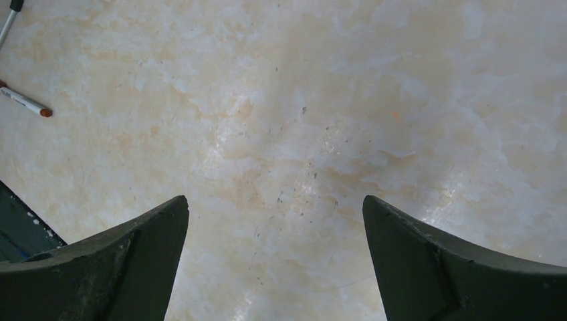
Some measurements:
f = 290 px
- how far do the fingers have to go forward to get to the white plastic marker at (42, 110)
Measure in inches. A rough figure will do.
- 8 inches
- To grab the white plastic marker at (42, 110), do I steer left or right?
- left
